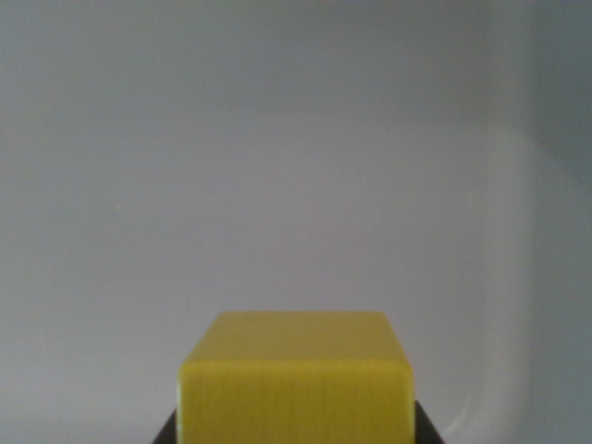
Q1. I need the actual distance from the spot at (112,227) to the spot at (114,296), not the on-screen one. Use a full sentence.
A1. Measured point to point, the spot at (112,227) and the spot at (114,296) are 0.046 meters apart.

Q2. What's the depth of the spot at (43,294) in this frame? Use a full sentence.
A2. Along the camera's viewing axis, the spot at (43,294) is 0.379 meters out.

Q3. Tell me the distance between the camera and the spot at (385,42). Use a full sentence.
A3. Along the camera's viewing axis, the spot at (385,42) is 0.347 meters out.

Q4. How far does the camera sit from the spot at (112,227)? Use a full sentence.
A4. The spot at (112,227) sits 0.371 meters from the camera.

